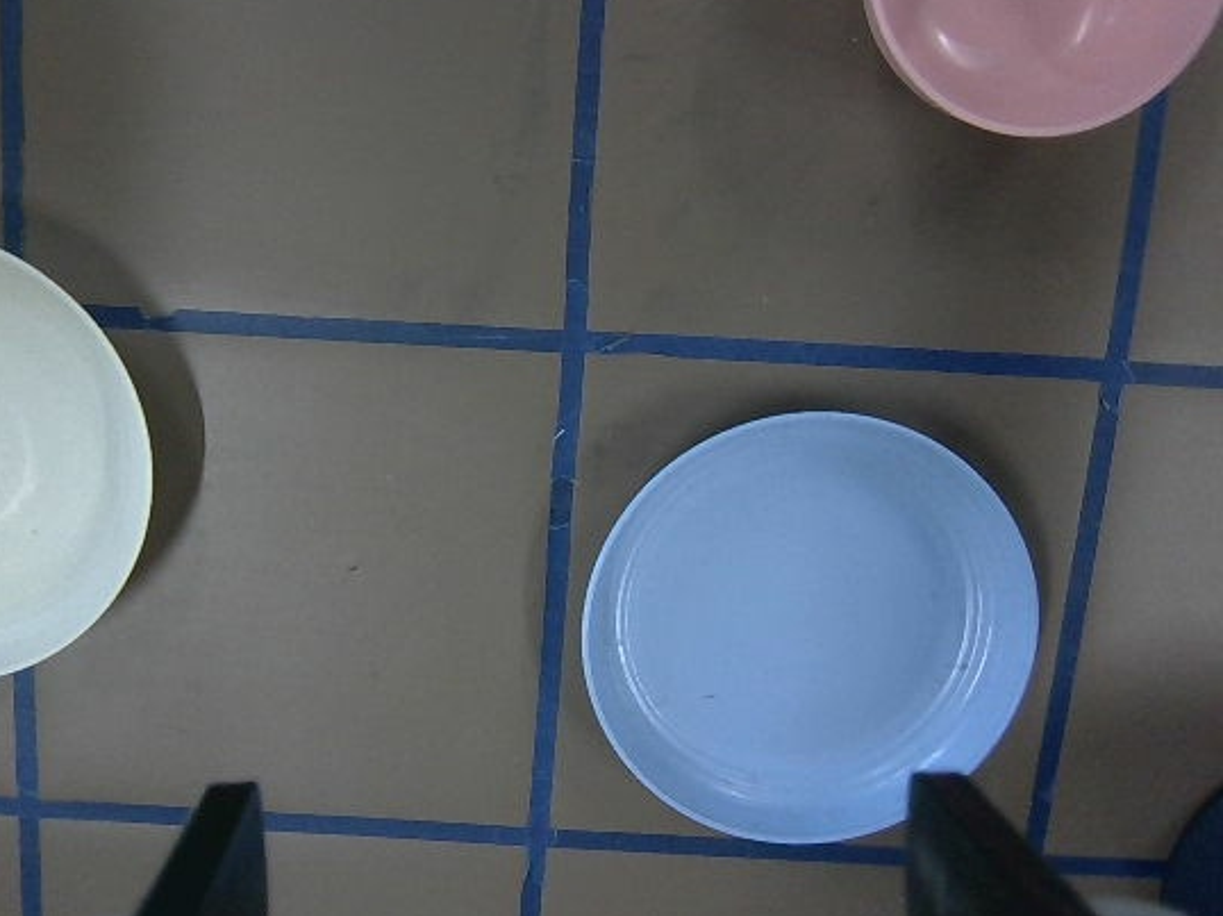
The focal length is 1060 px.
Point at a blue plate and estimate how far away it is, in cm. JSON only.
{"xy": [810, 619], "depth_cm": 48.7}
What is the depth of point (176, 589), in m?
0.49
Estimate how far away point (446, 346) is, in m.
0.47
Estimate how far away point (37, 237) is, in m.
0.46
